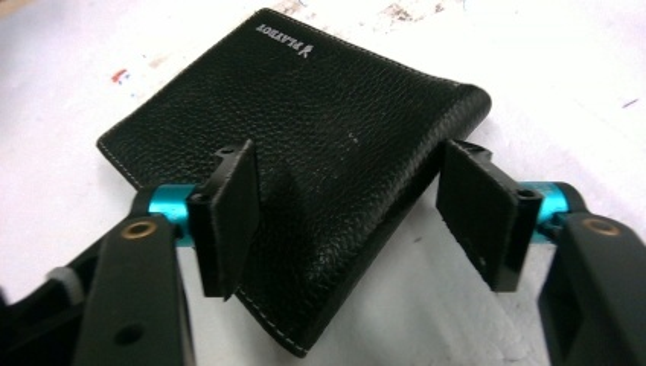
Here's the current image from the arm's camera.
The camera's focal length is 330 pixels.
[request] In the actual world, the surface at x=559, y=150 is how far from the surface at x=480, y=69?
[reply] 1.7 in
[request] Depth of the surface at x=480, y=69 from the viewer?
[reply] 5.1 in
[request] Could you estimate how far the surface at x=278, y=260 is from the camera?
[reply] 3.4 in
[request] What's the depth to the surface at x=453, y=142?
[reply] 3.5 in
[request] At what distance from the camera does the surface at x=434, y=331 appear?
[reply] 3.5 in
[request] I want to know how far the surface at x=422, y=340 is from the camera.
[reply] 3.5 in
